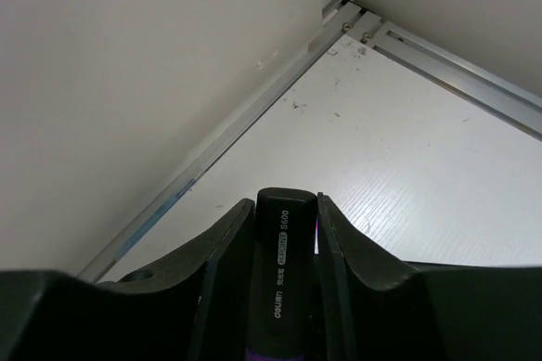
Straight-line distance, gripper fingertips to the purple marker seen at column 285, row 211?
around 1.2 cm
